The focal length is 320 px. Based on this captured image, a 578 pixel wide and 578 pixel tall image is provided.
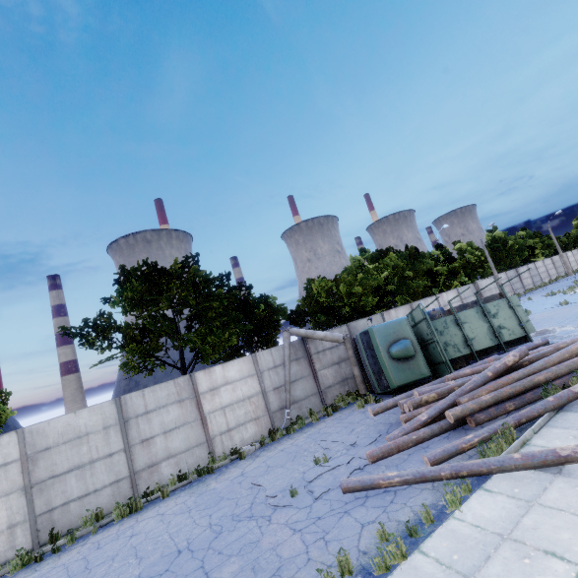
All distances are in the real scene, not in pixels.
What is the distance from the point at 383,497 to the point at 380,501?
0.48 feet

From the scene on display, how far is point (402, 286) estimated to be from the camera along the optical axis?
2308 centimetres

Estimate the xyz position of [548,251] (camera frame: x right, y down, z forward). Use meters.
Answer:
(48.78, -6.96, 57.84)

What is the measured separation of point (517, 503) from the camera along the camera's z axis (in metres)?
5.64

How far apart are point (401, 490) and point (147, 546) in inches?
260

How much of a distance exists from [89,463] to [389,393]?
1261 centimetres

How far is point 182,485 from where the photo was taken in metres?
11.8

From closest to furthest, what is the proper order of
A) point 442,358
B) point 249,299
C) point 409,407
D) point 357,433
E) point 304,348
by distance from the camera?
point 409,407
point 357,433
point 442,358
point 304,348
point 249,299

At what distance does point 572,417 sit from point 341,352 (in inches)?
411

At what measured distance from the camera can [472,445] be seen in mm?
7737

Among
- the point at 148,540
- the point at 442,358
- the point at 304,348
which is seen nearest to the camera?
the point at 148,540

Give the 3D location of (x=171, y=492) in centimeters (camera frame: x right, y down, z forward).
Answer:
(-416, 727, 1157)

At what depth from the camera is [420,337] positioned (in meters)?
15.0

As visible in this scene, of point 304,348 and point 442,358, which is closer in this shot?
point 442,358

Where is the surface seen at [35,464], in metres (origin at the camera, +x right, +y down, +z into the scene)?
(-8.47, 5.88, 10.95)

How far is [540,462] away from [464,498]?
1.69 meters

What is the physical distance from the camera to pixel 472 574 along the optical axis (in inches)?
181

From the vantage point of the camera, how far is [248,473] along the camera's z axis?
11.1 m

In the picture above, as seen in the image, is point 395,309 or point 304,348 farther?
point 395,309

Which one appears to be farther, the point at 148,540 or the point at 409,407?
the point at 409,407

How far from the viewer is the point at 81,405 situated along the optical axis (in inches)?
3186

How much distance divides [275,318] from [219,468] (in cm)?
1249

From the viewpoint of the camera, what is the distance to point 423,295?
87.3 ft
